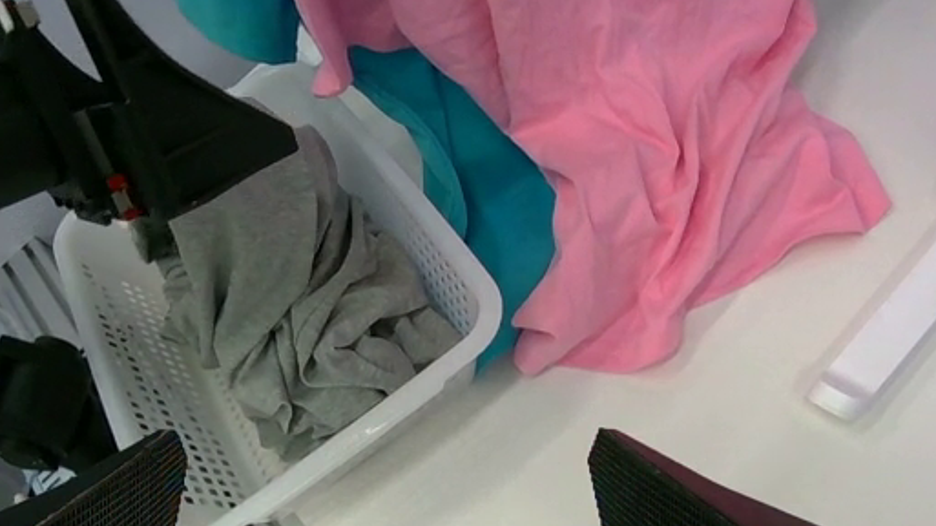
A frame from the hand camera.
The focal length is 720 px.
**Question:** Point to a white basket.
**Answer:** x=466, y=298

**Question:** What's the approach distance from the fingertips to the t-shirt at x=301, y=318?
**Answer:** 25.4cm more.

